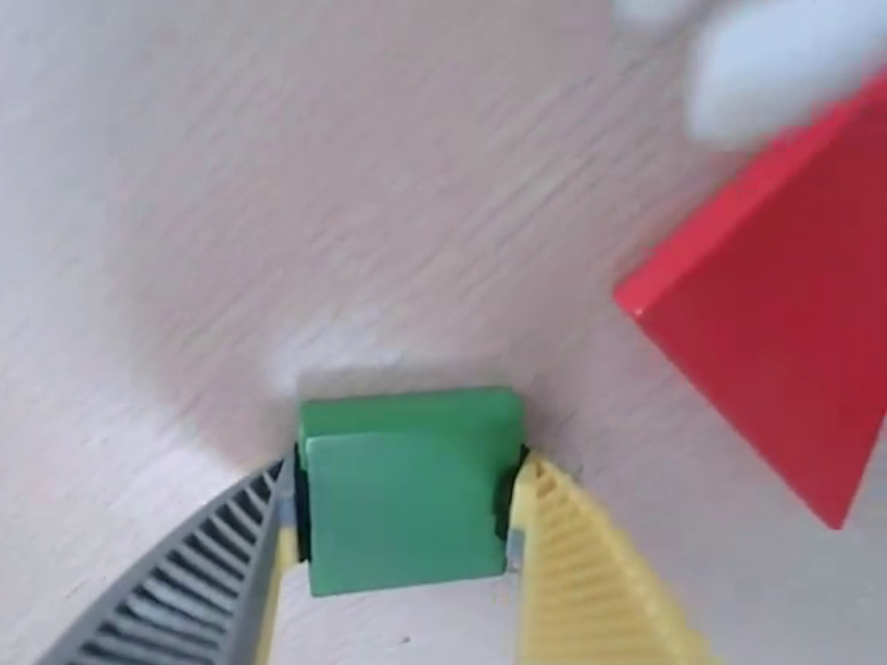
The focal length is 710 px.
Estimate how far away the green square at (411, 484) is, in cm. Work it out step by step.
Actual span: about 3.7 cm
Edge pixels: (404, 394), (419, 584)
Apparent span = sqrt((419 - 404)^2 + (584 - 394)^2) = 191 px
Distance from the camera = focal length * actual span / apparent span = 710 * 3.7 / 191 = 13.8 cm
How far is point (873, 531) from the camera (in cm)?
16.4
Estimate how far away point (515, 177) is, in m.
0.118
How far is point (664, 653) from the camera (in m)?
0.083
